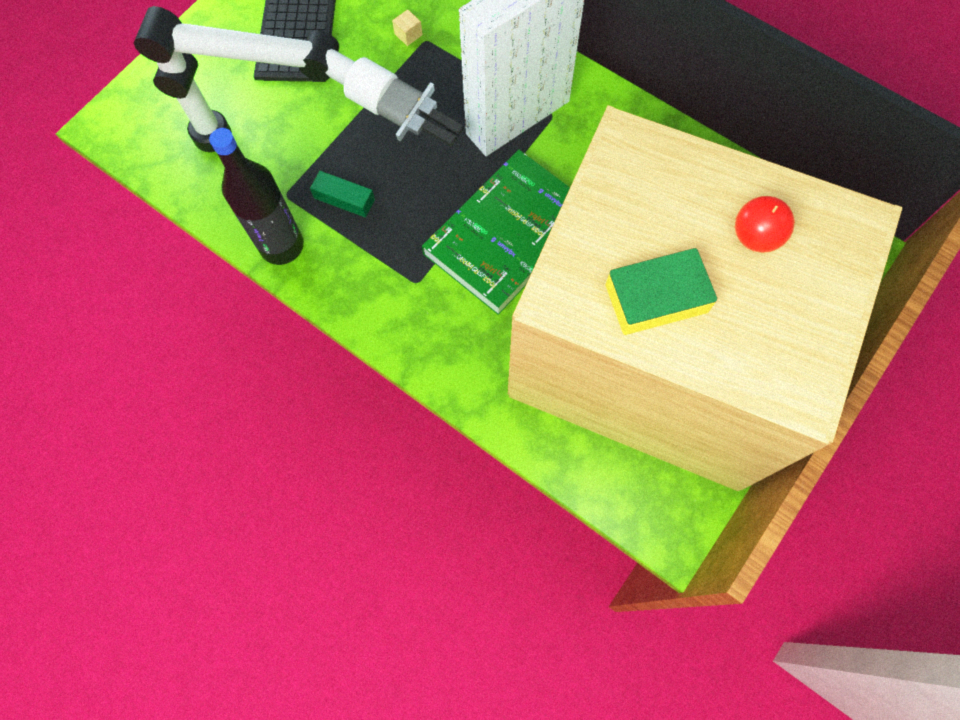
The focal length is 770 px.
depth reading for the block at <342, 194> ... 1.28 m
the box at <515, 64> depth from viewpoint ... 1.17 m
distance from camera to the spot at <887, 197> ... 1.38 m
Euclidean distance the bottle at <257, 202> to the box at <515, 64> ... 0.44 m
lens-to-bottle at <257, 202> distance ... 1.10 m
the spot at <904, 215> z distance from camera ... 1.38 m
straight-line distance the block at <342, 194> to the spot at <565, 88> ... 0.42 m
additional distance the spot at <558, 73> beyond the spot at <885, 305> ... 0.17 m
